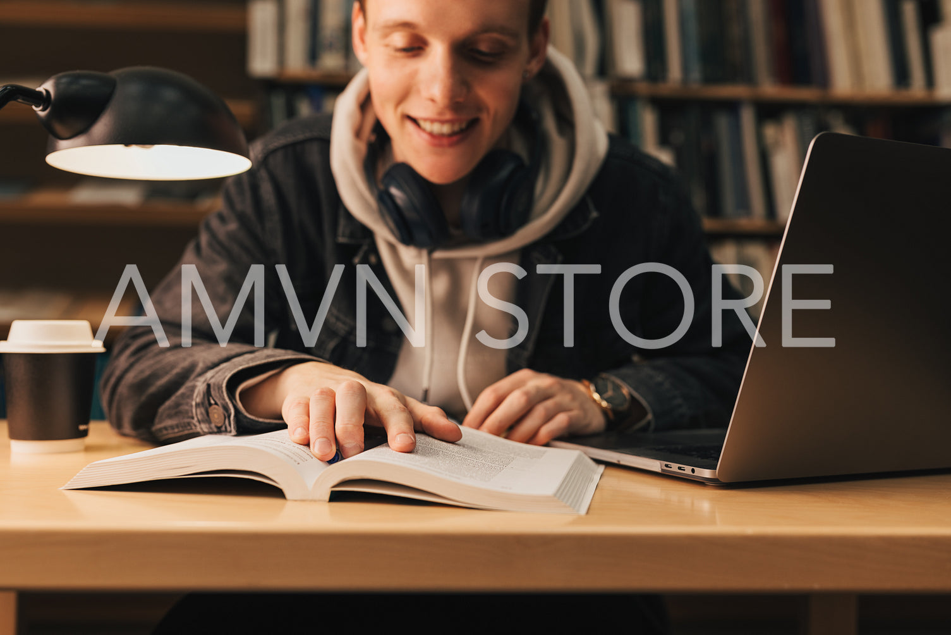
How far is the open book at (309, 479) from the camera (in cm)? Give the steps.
Edges: (94, 462), (595, 489)
True size ≈ 36.4 cm
Size in the image = √((595 − 94)² + (489 − 462)²) = 502 px
Focal length ≈ 720 px
Depth = focal length × true size ÷ size in the image = 720 × 36.4 ÷ 502 = 52.2 cm
